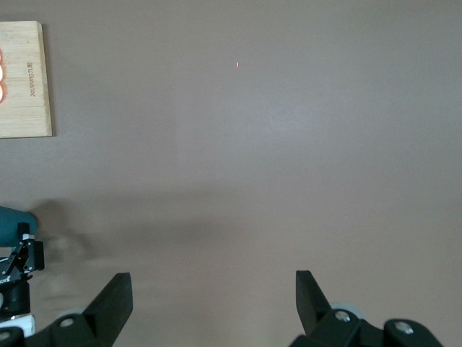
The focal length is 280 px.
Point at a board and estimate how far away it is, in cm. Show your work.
Location: (24, 100)
Edges: (25, 22), (25, 136)
Span in pixels = 136 − 22 = 114 px
Real span ≈ 23.8 cm
Distance = focal length × real span / span in pixels = 280 × 23.8 / 114 = 58.5 cm
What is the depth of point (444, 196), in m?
0.616
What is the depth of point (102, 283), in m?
0.645
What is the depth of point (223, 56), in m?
0.592
